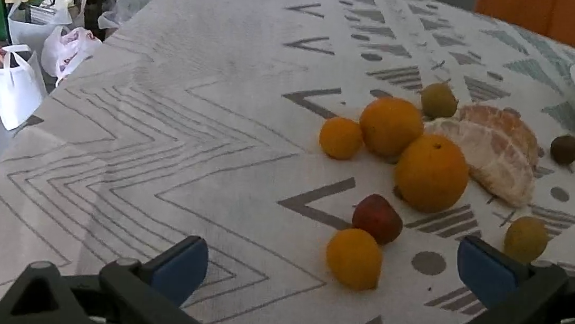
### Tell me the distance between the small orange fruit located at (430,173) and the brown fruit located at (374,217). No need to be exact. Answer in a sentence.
My estimate is 4 centimeters.

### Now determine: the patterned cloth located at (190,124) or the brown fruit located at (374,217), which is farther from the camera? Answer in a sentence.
It's the patterned cloth.

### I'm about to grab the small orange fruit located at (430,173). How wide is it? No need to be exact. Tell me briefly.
Somewhere near 4 centimeters.

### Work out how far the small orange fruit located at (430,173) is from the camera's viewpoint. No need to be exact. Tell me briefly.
Roughly 20 centimeters from the viewpoint.

